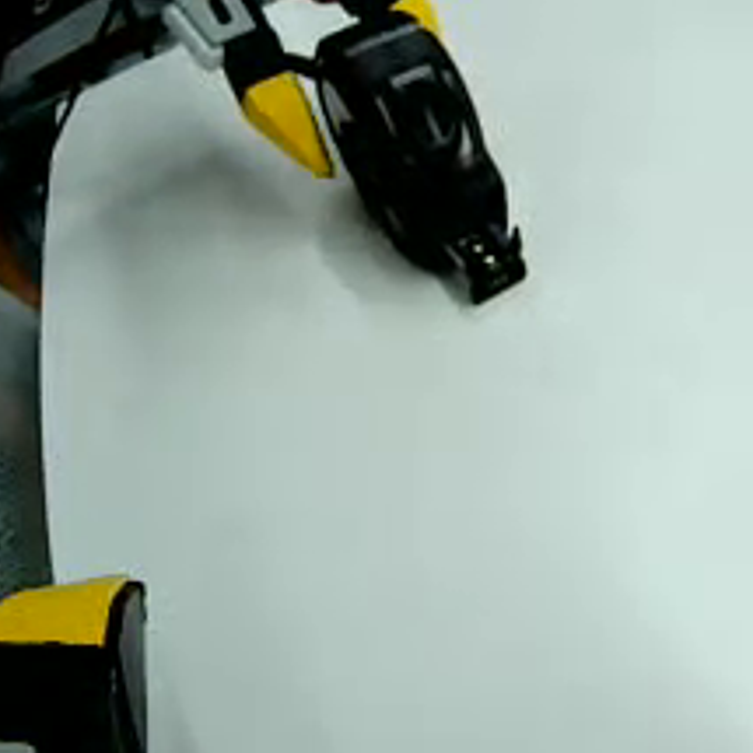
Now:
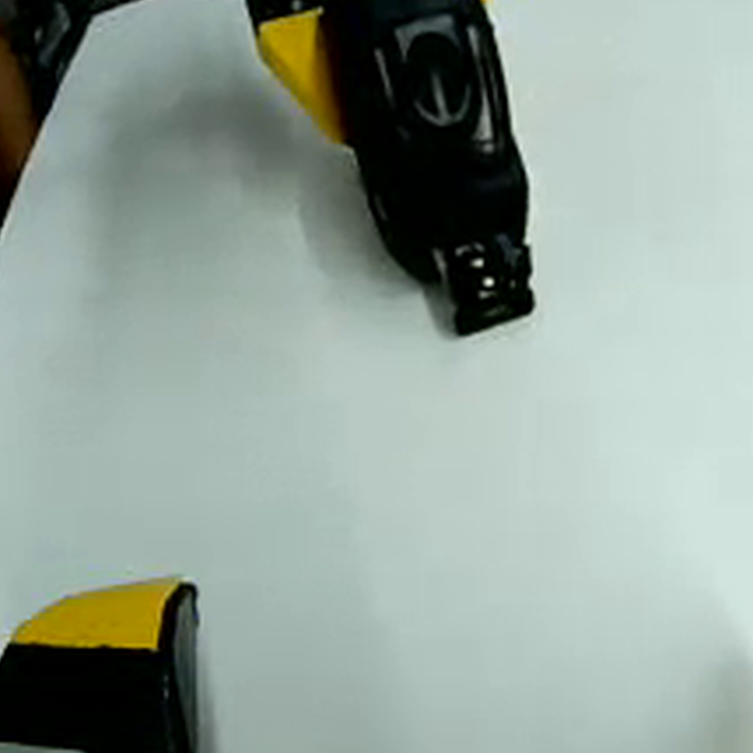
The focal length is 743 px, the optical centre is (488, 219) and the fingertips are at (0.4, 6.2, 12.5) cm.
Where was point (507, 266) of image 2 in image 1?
[501, 245]
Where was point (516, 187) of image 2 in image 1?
[496, 186]
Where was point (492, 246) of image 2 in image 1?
[486, 234]
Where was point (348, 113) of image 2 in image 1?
[349, 152]
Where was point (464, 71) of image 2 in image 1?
[448, 105]
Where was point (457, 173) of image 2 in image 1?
[449, 183]
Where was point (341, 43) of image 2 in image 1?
[345, 98]
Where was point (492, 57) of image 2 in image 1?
[461, 90]
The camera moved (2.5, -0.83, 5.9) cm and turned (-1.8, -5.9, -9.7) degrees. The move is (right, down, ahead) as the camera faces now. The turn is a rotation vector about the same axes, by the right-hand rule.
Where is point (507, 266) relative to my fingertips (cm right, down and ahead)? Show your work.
In image 1: (501, 245)
Lens distortion: small
Without the rotation = (501, 245) rotated by (1.8, 5.9, 9.7) degrees = (575, 230)
Parallax in x = 575 - 507 = 68 px
Pixels from centre = 575 - 488 = 87 px
Depth = (focal length * move right - pixels from centre * move ahead) / parallax = (743 * 2.5 - 87 * 5.9) / 68 = (1857.5 - 513.3) / 68 = 1344.2 / 68 = 19.8 cm
Right of the camera = (x - centre x) * depth / focal length = (507 - 488) * 19.8 / 743 = 0.5 cm
Down from the camera = (y - centre y) * depth / focal length = (266 - 219) * 19.8 / 743 = 1.3 cm
Offset = (right, down, depth) - fingertips = (0.5, 1.3, 19.8) - (0.4, 6.2, 12.5) = (0.1, -4.9, 7.3) cm
Is that point where the fingertips would close? no
